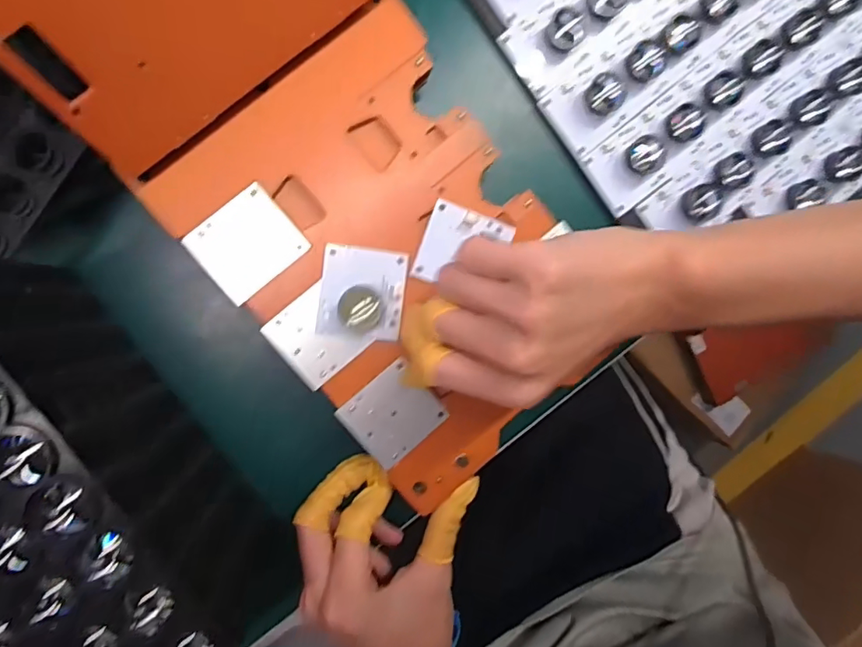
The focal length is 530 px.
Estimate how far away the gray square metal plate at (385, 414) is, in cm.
29.2
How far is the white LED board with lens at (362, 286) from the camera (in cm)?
28.0
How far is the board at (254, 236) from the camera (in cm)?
27.6
